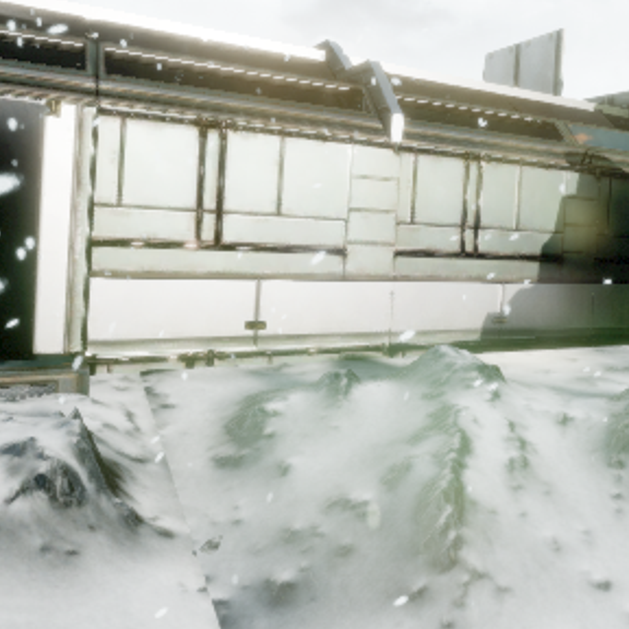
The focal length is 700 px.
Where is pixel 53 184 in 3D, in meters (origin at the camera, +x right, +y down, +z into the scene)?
(-2.68, -1.44, 8.11)

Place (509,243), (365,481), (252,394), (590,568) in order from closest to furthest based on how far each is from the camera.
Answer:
(590,568)
(365,481)
(252,394)
(509,243)

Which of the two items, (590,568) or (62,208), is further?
(62,208)

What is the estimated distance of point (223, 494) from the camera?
240 inches

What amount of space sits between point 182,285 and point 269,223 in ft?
4.02

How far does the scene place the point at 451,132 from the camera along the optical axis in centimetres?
1005

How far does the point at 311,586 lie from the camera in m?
4.96

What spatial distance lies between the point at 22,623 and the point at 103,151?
5039 millimetres

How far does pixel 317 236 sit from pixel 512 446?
13.2 ft

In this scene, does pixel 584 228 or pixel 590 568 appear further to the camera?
pixel 584 228

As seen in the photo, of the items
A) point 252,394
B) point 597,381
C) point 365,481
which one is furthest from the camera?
point 597,381

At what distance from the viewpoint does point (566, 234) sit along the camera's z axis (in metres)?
10.3

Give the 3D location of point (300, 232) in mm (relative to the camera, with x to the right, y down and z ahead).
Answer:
(-125, -1052, 8903)

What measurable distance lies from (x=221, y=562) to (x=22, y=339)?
13.3 feet

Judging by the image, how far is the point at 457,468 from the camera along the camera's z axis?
18.2 feet

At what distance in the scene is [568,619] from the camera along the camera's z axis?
451 centimetres

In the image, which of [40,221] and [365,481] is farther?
[40,221]

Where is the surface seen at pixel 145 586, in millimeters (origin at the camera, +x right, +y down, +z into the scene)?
(-994, 1679, 4976)

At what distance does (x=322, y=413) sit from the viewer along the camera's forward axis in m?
6.78

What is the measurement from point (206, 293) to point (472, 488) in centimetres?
433

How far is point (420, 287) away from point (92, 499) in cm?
537

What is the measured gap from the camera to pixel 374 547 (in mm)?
5126

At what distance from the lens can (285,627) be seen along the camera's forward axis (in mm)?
4704
